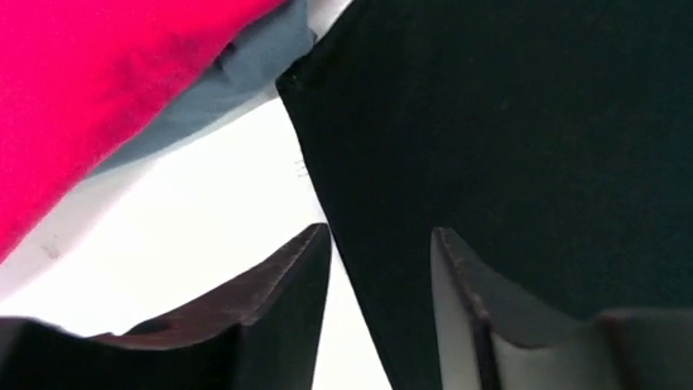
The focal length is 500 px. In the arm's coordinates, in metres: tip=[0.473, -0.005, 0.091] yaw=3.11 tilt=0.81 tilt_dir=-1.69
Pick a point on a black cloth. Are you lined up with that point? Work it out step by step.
Black cloth: pixel (573, 88)
Where the gripper would land, going straight down: (373, 207)
Gap right in the picture ≈ 0.086 m
Gap up in the picture ≈ 0.051 m
Picture right, in the arm's axes = (cos(yaw), sin(yaw)) = (cos(3.11), sin(3.11)) = (-1.000, 0.032)
Picture up, in the arm's axes = (-sin(yaw), cos(yaw)) = (-0.032, -1.000)
Move = gap right · picture right + gap up · picture up = 0.086 · (-1.000, 0.032) + 0.051 · (-0.032, -1.000) = (-0.088, -0.048) m
Goal = tip + move = (0.473, -0.005) + (-0.088, -0.048) = (0.385, -0.053) m
Distance to move = √((-0.088)² + (-0.048)²) = 0.100 m
Lined up (within 0.02 m)? 0.100 ≥ 0.02, so no
